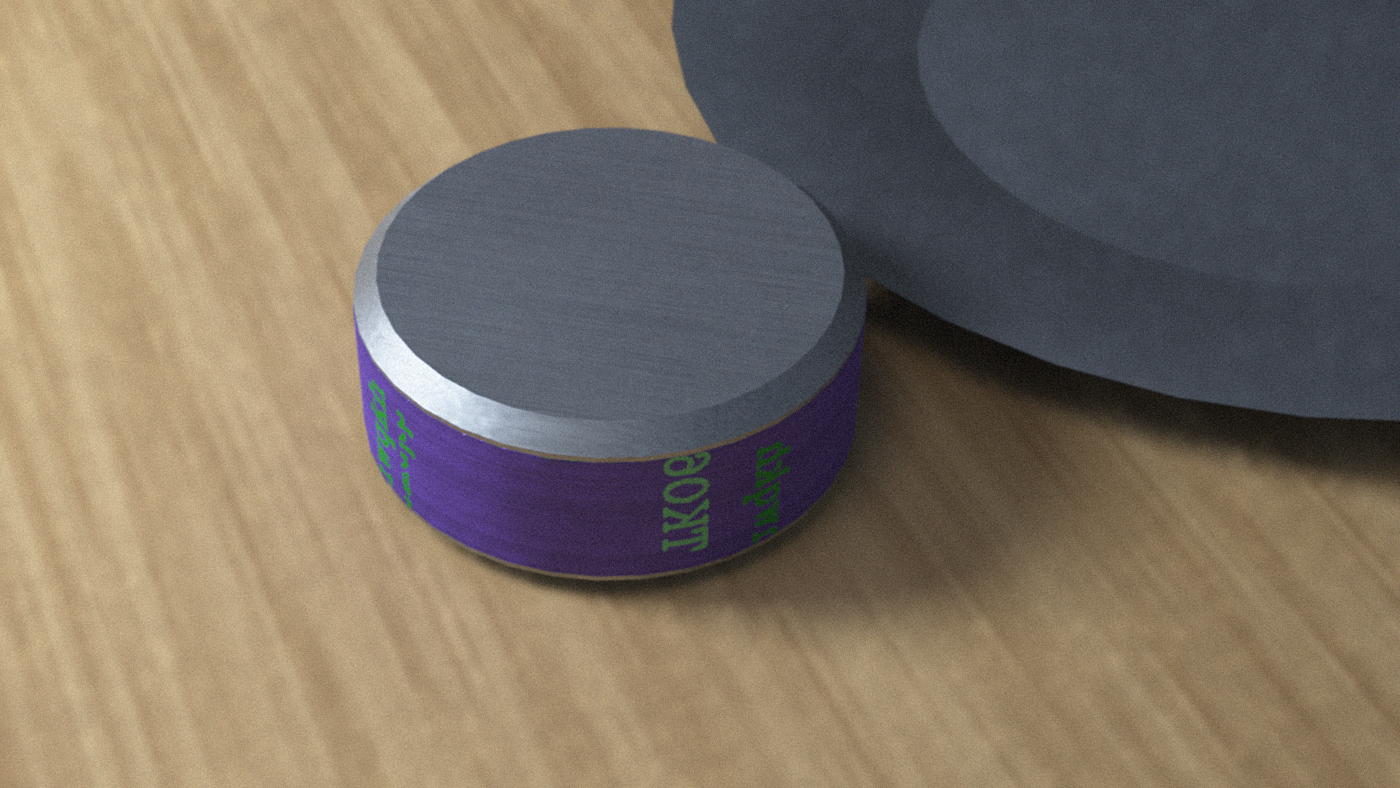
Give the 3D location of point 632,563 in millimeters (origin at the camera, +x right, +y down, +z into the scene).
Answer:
(-11, 27, 373)

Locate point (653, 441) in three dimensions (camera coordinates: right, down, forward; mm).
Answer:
(-7, 7, 358)

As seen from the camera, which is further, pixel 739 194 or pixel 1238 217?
pixel 1238 217

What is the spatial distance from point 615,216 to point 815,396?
0.051 metres

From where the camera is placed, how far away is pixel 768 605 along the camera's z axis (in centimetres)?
37.7

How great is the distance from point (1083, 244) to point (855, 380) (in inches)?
2.96

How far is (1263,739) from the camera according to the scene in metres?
0.359

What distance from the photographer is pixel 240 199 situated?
1.490ft

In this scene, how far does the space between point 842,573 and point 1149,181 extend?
0.122m

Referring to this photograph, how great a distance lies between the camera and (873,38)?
0.488 m

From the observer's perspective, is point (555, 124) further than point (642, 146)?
Yes

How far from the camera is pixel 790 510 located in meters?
0.382

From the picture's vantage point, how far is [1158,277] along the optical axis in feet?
1.415

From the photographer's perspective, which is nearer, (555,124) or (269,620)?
(269,620)

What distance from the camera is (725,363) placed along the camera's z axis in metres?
0.368

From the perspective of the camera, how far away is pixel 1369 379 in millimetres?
400

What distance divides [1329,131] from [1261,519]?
0.112 metres
